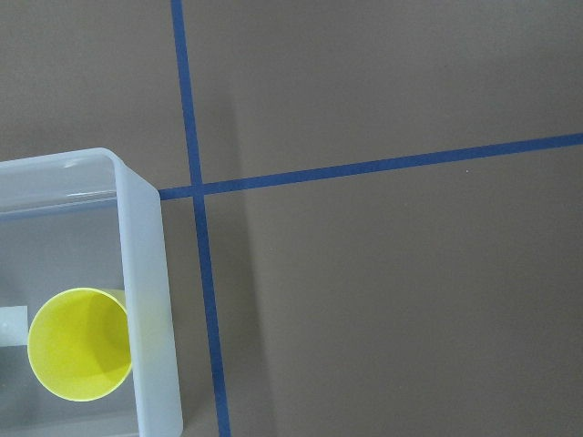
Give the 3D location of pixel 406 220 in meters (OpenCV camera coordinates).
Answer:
(0.102, 0.000, 0.376)

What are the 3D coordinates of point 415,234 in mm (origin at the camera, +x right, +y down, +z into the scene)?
(109, 12, 374)

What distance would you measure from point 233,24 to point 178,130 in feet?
0.36

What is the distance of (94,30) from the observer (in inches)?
15.54

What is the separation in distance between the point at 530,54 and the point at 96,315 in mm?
450

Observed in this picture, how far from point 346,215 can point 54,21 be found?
329 mm

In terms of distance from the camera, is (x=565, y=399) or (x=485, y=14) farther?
(x=485, y=14)

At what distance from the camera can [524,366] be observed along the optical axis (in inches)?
14.35

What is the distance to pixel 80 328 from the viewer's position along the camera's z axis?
34.6 cm

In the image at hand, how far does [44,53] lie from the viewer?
39.5 centimetres

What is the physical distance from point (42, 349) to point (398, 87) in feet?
1.18

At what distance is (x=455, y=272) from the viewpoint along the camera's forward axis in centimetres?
37.1

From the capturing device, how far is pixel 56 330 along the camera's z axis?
0.32 m

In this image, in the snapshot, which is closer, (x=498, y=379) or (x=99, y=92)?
(x=498, y=379)

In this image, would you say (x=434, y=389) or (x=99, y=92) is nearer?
(x=434, y=389)

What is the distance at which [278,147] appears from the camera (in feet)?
1.26

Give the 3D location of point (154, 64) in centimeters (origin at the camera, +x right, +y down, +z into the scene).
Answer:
(-12.7, -14.5, 39.1)

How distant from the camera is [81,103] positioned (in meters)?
0.39

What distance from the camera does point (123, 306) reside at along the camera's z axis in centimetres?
29.5

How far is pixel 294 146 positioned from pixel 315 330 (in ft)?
0.54

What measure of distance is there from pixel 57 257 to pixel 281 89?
0.828 feet
